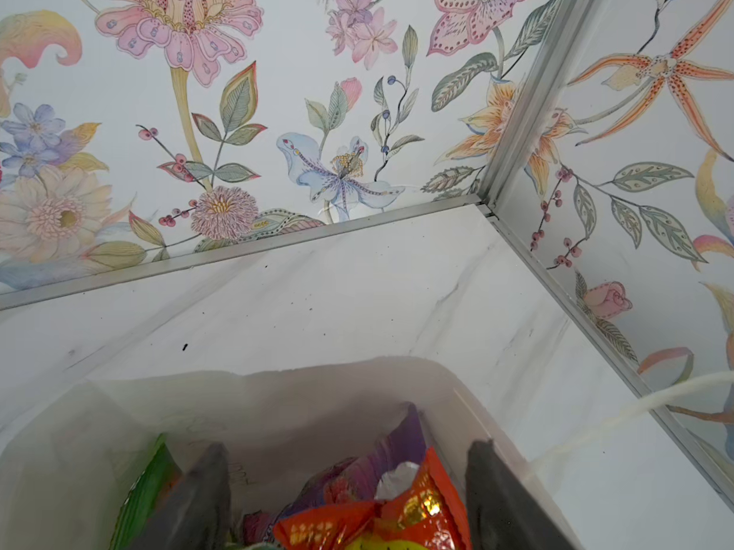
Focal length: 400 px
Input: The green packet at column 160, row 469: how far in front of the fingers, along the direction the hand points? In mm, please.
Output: about 64mm
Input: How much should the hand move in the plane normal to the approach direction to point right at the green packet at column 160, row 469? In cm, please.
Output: left by 9.3cm, down by 9.3cm
